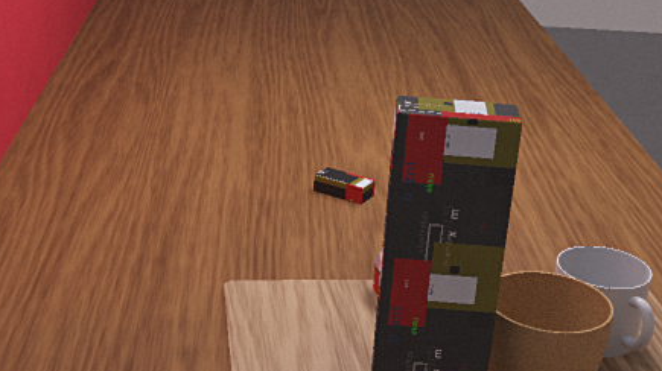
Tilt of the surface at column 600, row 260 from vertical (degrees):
1°
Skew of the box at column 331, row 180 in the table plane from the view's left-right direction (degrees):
30°
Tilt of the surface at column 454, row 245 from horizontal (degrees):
90°
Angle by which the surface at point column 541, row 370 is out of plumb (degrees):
6°
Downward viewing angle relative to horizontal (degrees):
23°
